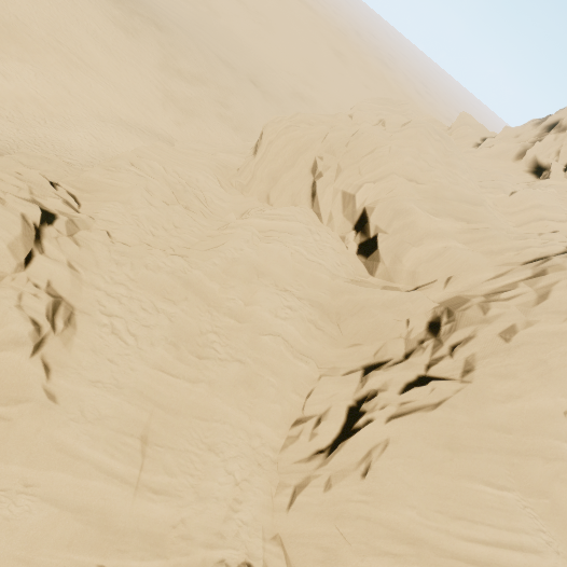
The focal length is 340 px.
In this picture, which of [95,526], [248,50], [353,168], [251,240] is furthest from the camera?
[248,50]

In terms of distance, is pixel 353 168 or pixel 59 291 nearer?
pixel 59 291

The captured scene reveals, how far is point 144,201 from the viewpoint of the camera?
15.8 m

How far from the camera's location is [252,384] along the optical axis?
13794 millimetres

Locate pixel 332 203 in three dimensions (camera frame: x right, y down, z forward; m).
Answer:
(2.73, -4.42, 19.52)

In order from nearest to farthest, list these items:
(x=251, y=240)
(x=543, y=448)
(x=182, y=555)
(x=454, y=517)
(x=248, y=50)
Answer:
(x=182, y=555) < (x=454, y=517) < (x=543, y=448) < (x=251, y=240) < (x=248, y=50)

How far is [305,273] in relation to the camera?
17.2 meters

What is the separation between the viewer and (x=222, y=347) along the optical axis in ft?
44.6

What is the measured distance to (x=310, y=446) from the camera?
13363 mm

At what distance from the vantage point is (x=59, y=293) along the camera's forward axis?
10.8 m

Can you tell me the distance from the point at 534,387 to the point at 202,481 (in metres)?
12.1

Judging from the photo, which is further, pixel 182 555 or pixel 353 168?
pixel 353 168

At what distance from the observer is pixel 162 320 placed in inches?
495

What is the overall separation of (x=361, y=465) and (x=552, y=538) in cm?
640

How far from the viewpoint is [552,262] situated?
13.7 metres

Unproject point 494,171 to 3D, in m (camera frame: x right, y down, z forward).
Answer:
(12.77, -6.70, 21.38)

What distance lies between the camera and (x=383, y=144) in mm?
18197

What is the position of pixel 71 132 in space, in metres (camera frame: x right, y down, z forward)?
(-19.17, -13.61, 32.01)

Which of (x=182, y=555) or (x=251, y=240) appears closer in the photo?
(x=182, y=555)

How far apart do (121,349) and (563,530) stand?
15.9 meters

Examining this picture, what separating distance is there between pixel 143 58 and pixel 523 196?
44.7 meters

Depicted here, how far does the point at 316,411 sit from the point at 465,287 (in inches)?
334

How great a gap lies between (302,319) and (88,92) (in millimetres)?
34972
